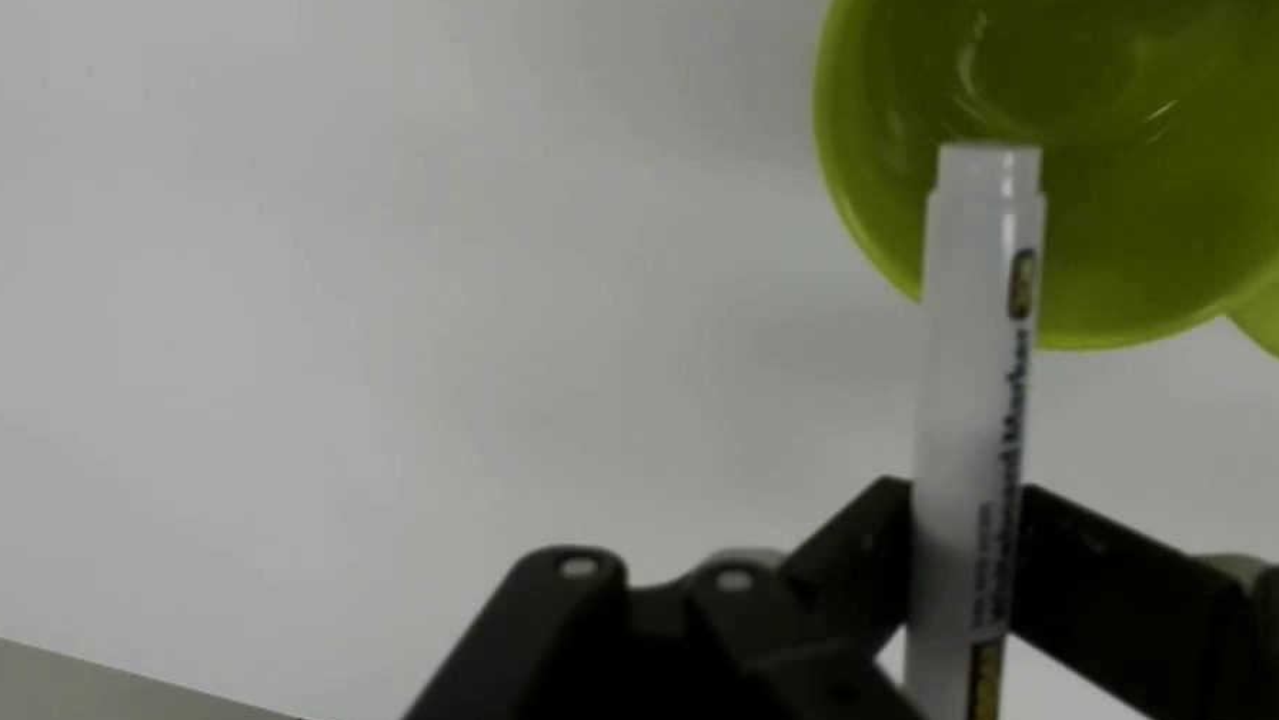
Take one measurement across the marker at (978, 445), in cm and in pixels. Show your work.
Physical span: about 1.5 cm
Edge pixels: (914, 442), (1024, 448)
Span in pixels = sqrt((1024 - 914)^2 + (448 - 442)^2) = 110 px
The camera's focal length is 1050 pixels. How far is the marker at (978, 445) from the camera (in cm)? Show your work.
Distance from the camera = focal length * physical span / span in pixels = 1050 * 1.5 / 110 = 14.3 cm
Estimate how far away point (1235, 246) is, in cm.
18.2
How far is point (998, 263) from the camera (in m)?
0.133
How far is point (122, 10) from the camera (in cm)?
30.2
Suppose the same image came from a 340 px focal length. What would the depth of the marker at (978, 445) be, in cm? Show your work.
Distance from the camera = focal length * physical span / span in pixels = 340 * 1.5 / 110 = 4.6 cm
